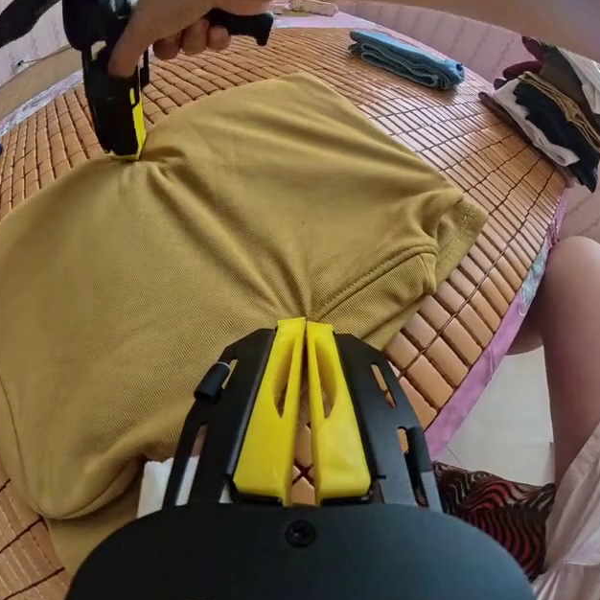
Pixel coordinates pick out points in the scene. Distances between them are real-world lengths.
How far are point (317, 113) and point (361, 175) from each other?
0.101 m

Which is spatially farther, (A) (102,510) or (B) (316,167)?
(B) (316,167)

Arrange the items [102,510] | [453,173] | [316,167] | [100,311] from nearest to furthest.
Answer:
[102,510] < [100,311] < [316,167] < [453,173]

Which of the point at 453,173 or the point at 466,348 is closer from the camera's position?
the point at 466,348

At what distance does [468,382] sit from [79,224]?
1.204 feet

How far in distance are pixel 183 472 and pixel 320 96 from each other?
0.360 meters

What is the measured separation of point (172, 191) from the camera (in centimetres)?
21.3

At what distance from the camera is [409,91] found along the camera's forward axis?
42.3cm

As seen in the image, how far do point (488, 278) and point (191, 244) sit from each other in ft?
0.909

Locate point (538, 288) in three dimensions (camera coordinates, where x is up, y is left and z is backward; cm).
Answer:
(2.5, -36.3, -31.5)

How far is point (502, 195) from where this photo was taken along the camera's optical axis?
310mm

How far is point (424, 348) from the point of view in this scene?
0.626 feet

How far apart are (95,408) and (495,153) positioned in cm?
62.8

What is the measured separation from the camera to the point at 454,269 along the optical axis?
22.9cm

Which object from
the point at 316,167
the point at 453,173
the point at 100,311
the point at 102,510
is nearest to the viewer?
the point at 102,510

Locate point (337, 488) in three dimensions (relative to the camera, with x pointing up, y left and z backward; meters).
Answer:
(-0.046, -0.009, -0.056)

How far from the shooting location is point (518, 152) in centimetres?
40.0

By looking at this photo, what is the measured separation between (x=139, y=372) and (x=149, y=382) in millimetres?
10

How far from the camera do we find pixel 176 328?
0.563 ft

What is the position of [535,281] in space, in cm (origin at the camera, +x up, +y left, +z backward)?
(3.3, -31.9, -28.3)

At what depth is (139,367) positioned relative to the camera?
0.157 m

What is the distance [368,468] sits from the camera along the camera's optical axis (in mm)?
61

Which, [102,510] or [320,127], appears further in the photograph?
[320,127]
